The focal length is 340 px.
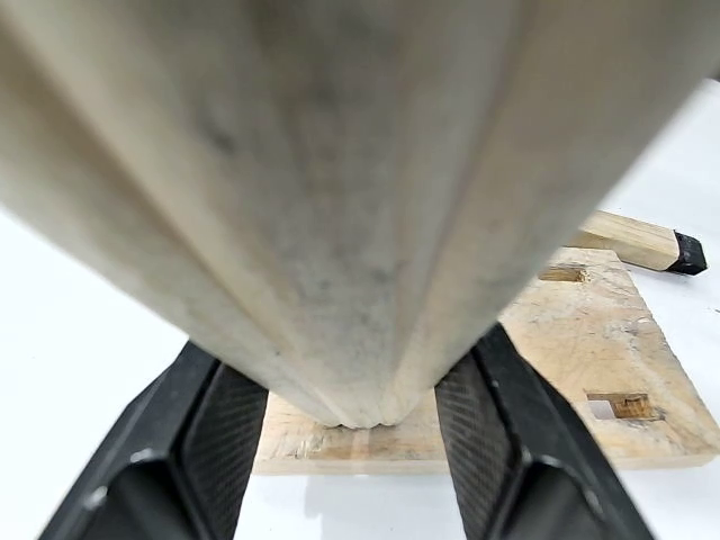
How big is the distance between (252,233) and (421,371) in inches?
1.69

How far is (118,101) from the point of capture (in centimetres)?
3.2

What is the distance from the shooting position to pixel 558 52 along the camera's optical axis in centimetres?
3.0

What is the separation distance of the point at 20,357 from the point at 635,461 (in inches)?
10.54

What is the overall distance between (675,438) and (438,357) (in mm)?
110

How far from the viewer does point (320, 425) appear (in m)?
0.108

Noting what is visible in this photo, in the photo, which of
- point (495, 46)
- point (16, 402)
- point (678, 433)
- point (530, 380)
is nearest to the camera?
point (495, 46)

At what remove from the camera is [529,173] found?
0.122 ft

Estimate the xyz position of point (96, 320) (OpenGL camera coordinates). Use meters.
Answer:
(-0.143, -0.018, -0.185)

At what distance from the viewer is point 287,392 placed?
75 mm

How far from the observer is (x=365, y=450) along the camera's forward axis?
107mm

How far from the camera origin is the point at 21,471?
14.2 centimetres

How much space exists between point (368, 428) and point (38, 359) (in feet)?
0.575

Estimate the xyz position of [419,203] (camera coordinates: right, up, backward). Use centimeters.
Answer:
(0.7, 1.0, -3.9)

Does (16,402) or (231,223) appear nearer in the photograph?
(231,223)

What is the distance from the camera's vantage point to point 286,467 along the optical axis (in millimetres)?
113

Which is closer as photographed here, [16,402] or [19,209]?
[19,209]

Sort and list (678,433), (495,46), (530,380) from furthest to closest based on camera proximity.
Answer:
(678,433)
(530,380)
(495,46)

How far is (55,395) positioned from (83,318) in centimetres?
4.2

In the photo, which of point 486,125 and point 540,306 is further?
point 540,306

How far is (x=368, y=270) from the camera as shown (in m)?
0.046

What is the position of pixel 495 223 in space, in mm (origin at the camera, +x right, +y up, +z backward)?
(17, 8, -42)

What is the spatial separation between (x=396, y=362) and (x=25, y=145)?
0.188ft
